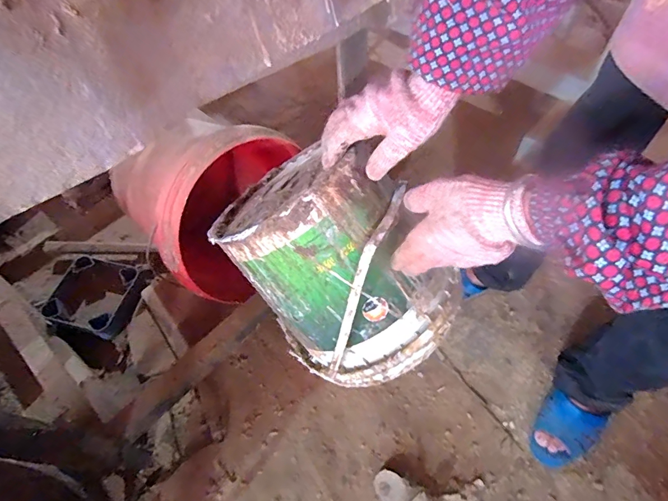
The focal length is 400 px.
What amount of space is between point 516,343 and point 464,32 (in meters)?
0.613

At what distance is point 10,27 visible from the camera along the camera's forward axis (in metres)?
0.193

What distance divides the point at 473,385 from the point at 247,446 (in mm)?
411

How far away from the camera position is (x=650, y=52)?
389 millimetres

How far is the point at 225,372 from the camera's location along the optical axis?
0.723 meters

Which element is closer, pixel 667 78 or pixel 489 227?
pixel 489 227

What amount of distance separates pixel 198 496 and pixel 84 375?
1.004 feet

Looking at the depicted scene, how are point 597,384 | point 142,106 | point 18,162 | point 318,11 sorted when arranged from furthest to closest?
point 597,384
point 318,11
point 142,106
point 18,162

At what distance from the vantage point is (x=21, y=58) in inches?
7.83

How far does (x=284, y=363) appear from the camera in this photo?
2.444ft

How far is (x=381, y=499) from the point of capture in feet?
2.044

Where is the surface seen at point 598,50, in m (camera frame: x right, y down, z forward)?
(0.562, -0.425, 0.842)

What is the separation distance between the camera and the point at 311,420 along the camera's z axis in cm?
69.6

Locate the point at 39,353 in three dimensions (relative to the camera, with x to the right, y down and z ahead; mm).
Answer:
(-469, 164, 642)

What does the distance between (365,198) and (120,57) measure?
0.277 meters

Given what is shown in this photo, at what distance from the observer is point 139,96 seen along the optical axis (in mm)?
244

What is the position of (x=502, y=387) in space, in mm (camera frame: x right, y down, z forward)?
(307, 249, 724)

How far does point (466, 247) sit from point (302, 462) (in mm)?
493

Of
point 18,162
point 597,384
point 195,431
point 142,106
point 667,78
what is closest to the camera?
point 18,162

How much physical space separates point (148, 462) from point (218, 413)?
13.4 centimetres

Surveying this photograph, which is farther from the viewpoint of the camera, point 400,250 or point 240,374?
point 240,374

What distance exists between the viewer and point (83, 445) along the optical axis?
21.54 inches

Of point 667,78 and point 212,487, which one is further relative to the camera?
point 212,487
